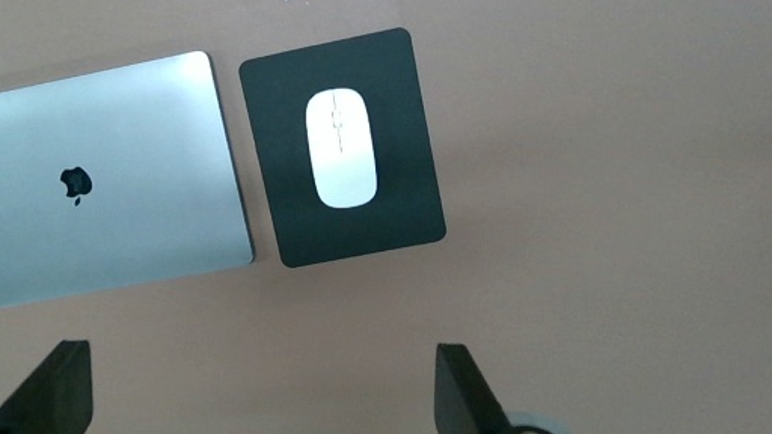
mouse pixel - (343, 146)
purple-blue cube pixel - Purple-blue cube not visible
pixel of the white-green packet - Not in this picture
